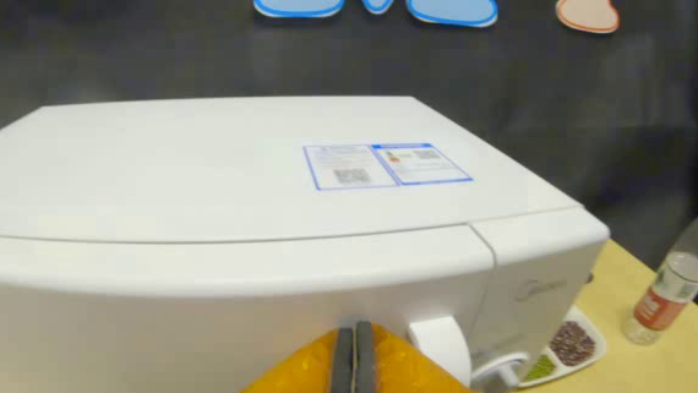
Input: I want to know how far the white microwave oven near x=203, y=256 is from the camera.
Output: Approximately 14.4 centimetres.
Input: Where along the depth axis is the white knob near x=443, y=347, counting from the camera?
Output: The camera is 15.5 centimetres from the white knob near x=443, y=347.
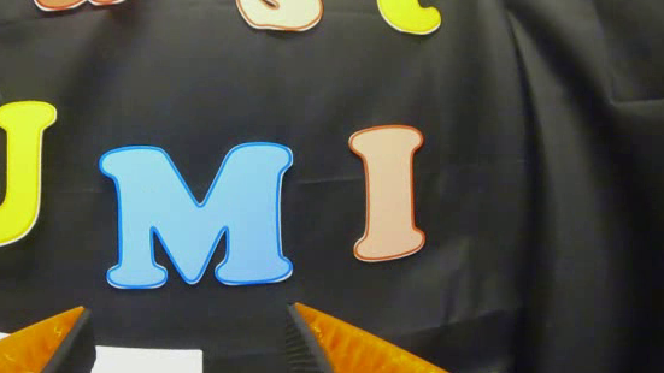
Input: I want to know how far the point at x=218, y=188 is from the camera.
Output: Approximately 65.0 centimetres.
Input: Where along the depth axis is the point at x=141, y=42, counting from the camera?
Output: The camera is 59.8 centimetres from the point at x=141, y=42.
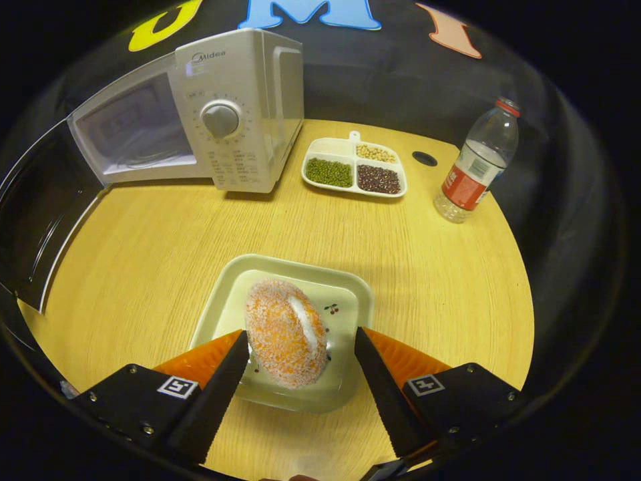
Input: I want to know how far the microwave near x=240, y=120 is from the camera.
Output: Approximately 16.6 centimetres.
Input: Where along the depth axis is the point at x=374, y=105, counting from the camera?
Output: The camera is 40.3 centimetres from the point at x=374, y=105.
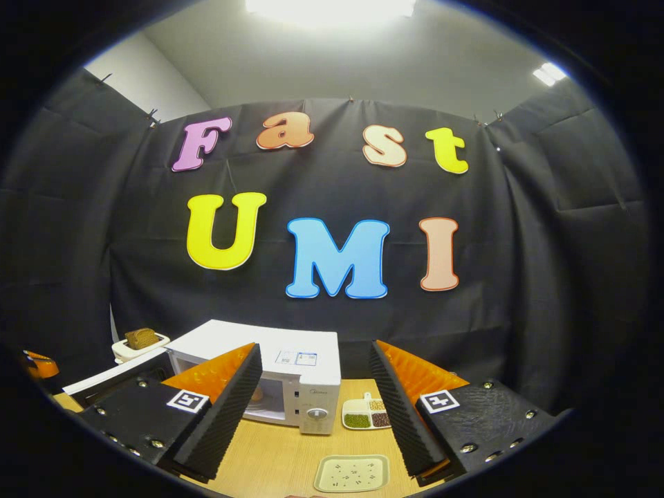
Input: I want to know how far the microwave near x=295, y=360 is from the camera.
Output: Approximately 42.4 centimetres.
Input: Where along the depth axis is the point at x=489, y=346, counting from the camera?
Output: The camera is 66.8 centimetres from the point at x=489, y=346.
